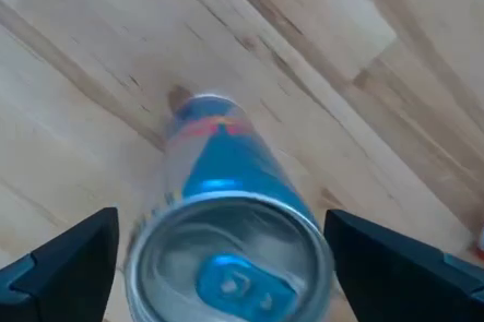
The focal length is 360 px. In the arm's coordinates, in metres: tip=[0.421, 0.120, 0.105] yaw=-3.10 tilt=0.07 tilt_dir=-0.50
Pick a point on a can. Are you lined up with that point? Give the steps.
Can: at (229, 264)
Where the gripper would land: (230, 223)
Error right in the picture ~ -0.001 m
Error up in the picture ~ -0.001 m
Picture right, in the arm's axes = (cos(yaw), sin(yaw)) = (cos(-3.10), sin(-3.10)) = (-0.999, -0.042)
Picture up, in the arm's axes = (-sin(yaw), cos(yaw)) = (0.042, -0.999)
Move = error right * picture right + error up * picture up = -0.001 * (-0.999, -0.042) + (-0.001) * (0.042, -0.999) = (0.001, 0.001) m
New position = tip + move = (0.421, 0.120) + (0.001, 0.001) = (0.422, 0.121) m
Distance to move = sqrt(0.001**2 + 0.001**2) = 0.001 m
Lined up (within 0.02 m)? 0.001 < 0.02, so yes
